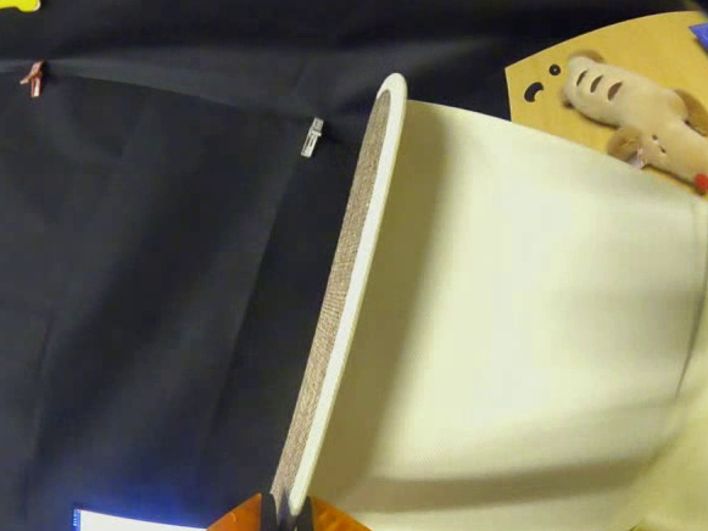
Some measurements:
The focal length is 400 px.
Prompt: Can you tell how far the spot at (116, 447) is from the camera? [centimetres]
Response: About 71.2 cm from the camera.

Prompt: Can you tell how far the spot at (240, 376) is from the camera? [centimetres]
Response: About 82.8 cm from the camera.

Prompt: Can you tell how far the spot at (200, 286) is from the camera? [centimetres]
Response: About 83.1 cm from the camera.

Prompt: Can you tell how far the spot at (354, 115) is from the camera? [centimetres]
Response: About 91.1 cm from the camera.

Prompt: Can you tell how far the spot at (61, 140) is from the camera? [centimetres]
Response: About 77.2 cm from the camera.

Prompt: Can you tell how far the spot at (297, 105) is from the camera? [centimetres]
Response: About 89.6 cm from the camera.

